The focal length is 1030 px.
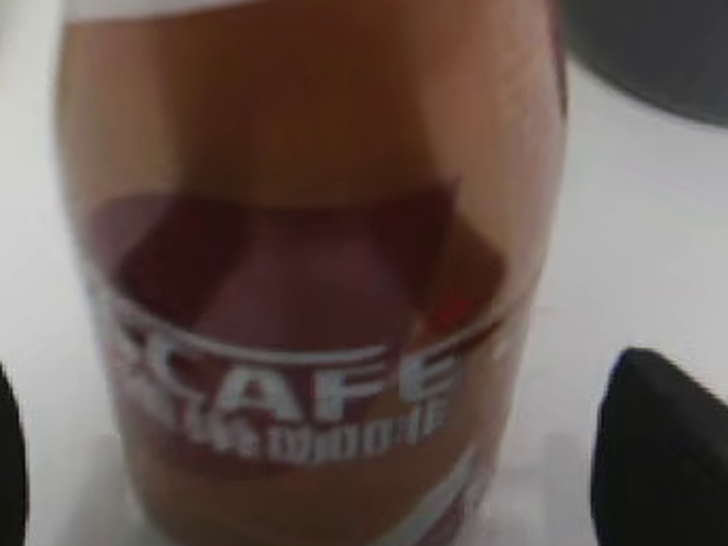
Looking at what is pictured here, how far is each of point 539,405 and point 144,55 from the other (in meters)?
0.107

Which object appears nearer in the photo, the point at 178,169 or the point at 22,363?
the point at 178,169

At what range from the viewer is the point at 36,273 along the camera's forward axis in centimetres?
18.5

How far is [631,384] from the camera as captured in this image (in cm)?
11.3

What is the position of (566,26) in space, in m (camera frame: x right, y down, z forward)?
(0.043, -0.053, 0.222)

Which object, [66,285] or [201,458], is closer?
[201,458]

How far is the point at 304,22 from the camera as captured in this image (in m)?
0.078

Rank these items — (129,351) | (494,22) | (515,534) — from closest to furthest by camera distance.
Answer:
1. (494,22)
2. (129,351)
3. (515,534)

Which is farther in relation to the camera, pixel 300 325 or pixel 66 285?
pixel 66 285

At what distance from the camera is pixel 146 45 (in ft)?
0.269

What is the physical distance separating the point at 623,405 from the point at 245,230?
5.0cm

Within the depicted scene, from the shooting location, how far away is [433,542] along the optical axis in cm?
14.0

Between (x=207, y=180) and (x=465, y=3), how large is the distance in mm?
26

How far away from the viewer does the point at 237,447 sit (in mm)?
110

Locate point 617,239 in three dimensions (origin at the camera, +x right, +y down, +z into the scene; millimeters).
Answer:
(47, -6, 194)

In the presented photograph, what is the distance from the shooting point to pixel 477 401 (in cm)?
11.9

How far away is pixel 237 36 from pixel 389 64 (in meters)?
0.012

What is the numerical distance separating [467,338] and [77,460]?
0.081 metres

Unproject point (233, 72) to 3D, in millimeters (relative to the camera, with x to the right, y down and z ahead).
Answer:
(-10, -16, 81)

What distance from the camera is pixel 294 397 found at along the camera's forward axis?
0.103 m

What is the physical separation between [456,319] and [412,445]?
0.065 feet

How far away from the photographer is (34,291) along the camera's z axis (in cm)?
18.3

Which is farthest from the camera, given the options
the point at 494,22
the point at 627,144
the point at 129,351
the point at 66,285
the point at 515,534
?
the point at 627,144
